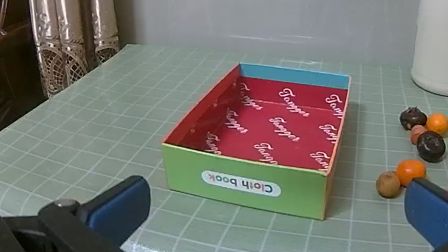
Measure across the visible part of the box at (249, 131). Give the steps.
True size ≈ 18.7 cm
Opposite edges: (182, 119), (337, 148)
Size in the image = √((337 − 182)² + (148 − 119)²) = 158 px
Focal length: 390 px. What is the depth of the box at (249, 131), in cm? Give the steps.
Depth = focal length × true size ÷ size in the image = 390 × 18.7 ÷ 158 = 46.2 cm
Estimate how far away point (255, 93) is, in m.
0.576
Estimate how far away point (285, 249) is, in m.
0.315
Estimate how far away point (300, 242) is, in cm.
32.2
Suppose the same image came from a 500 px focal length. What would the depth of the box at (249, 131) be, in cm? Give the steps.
Depth = focal length × true size ÷ size in the image = 500 × 18.7 ÷ 158 = 59.2 cm
